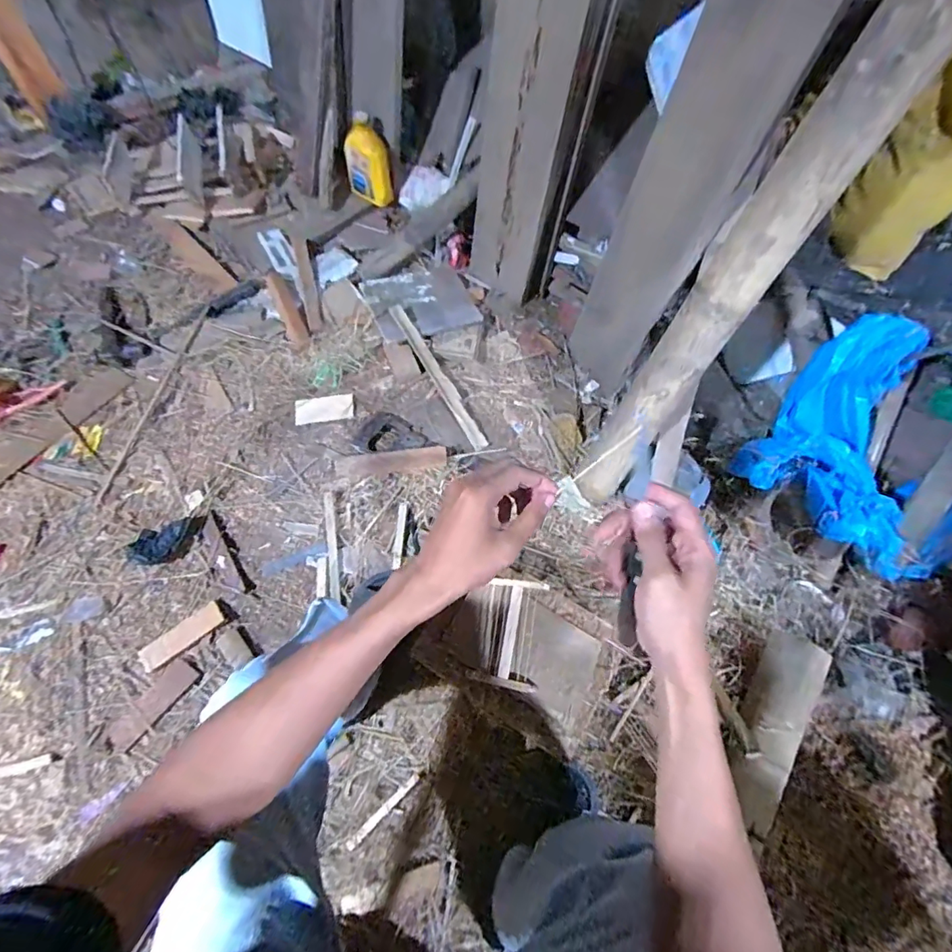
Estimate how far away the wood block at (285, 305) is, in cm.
113.6
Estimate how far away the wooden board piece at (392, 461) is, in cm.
101.2
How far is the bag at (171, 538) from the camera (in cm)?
91.3
